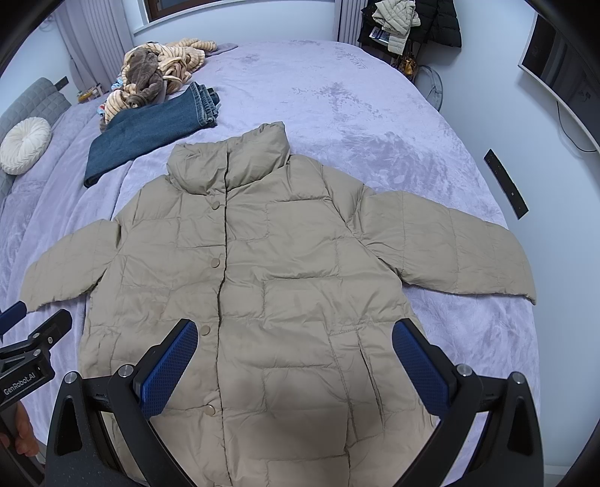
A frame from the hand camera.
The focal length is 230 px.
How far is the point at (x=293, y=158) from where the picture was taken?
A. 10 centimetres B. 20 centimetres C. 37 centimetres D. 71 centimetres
C
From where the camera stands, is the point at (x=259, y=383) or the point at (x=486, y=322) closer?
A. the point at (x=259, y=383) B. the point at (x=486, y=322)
A
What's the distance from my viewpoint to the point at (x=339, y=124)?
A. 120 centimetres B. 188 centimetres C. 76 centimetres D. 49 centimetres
D
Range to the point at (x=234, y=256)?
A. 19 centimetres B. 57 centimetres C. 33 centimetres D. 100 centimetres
C
